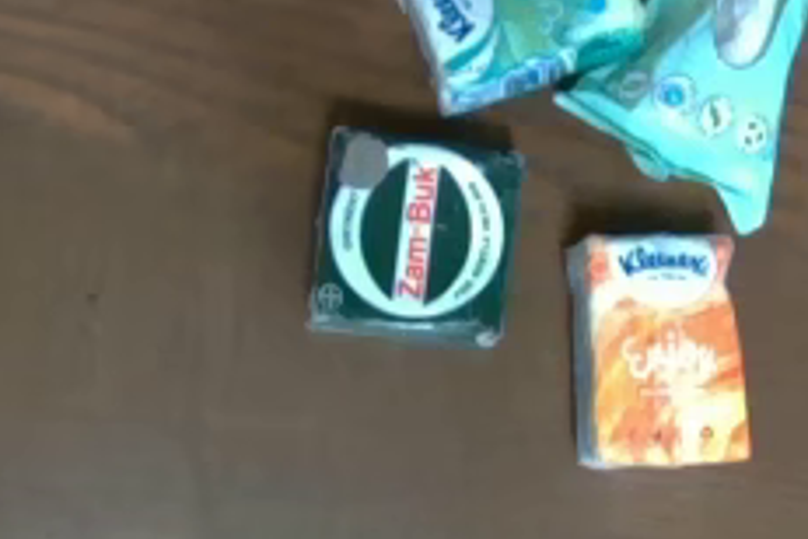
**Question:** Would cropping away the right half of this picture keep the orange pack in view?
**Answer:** no

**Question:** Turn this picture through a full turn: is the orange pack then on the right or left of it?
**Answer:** right

